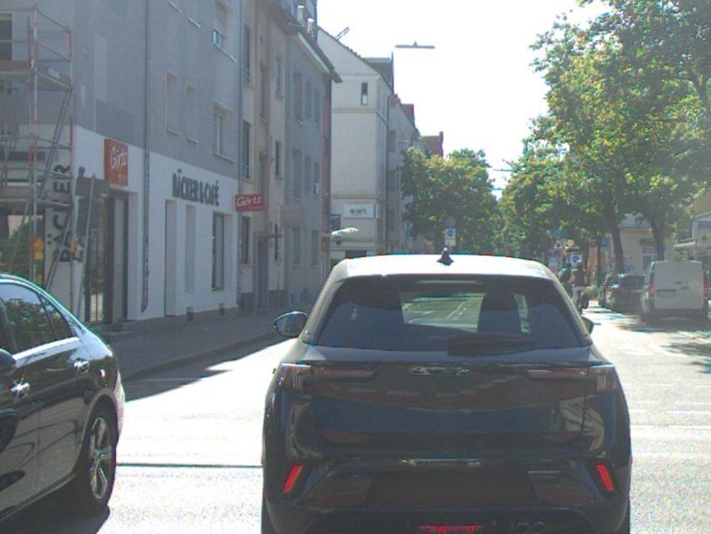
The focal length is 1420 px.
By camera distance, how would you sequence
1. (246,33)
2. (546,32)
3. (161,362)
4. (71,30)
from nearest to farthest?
(161,362), (71,30), (246,33), (546,32)

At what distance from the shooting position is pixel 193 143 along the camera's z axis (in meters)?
36.3

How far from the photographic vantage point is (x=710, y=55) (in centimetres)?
3193

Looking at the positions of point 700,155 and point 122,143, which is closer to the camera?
point 122,143

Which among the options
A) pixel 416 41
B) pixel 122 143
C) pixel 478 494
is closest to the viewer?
pixel 478 494

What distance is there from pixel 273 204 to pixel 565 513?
44010 millimetres

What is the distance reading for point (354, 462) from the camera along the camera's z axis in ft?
21.2

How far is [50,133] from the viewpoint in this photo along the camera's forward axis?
87.5 ft

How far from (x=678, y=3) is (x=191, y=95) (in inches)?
496

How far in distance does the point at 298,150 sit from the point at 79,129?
29.5m

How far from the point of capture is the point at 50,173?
26615mm

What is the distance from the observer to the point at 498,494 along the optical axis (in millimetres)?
6229

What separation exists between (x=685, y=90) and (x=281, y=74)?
21.2 metres

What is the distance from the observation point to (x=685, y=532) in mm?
7996

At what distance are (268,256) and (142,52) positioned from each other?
1809 cm

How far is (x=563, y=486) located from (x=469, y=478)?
0.43m

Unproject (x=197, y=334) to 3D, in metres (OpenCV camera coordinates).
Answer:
(-3.60, 1.47, 33.27)

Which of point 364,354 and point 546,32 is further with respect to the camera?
point 546,32

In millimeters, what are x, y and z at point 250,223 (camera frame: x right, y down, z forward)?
(-3331, -1333, 46061)

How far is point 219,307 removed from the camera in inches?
1566

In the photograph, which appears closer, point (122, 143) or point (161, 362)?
point (161, 362)

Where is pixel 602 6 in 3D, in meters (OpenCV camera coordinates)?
(6.37, -6.42, 36.29)

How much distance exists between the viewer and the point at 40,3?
26709 millimetres
